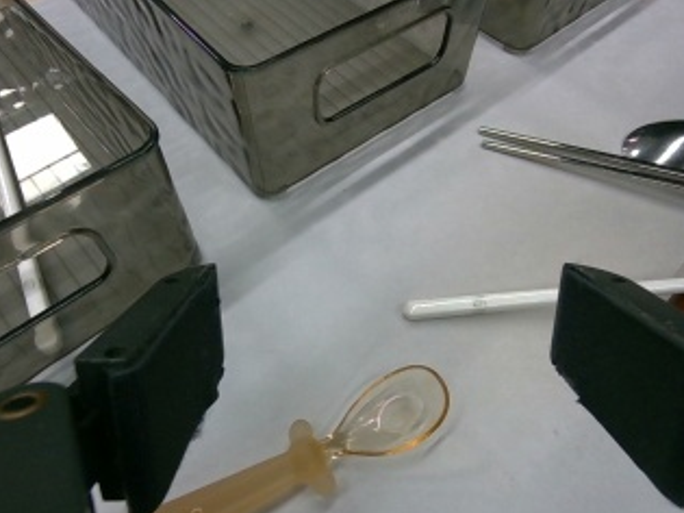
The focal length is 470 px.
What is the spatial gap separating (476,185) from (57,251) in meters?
0.205

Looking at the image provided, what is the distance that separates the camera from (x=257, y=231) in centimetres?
22.7

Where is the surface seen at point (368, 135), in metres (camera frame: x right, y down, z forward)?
(0.014, -0.065, 0.254)

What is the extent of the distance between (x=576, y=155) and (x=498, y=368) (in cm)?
13.1

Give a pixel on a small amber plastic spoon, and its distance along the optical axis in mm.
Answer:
(370, 422), 180 mm

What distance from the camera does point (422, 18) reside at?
0.214 m

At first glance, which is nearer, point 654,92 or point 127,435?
point 127,435

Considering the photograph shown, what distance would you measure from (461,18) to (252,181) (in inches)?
5.20

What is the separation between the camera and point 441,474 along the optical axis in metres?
0.170

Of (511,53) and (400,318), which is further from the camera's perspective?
(511,53)

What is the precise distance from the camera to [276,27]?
312 millimetres

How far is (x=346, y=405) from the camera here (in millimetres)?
184

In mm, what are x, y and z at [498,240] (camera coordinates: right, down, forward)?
(75, -8, 225)

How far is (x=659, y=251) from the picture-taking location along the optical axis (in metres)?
0.222

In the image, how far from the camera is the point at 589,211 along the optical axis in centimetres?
23.4

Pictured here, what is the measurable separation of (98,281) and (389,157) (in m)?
0.153

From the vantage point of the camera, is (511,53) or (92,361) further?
(511,53)

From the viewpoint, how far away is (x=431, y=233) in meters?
0.227
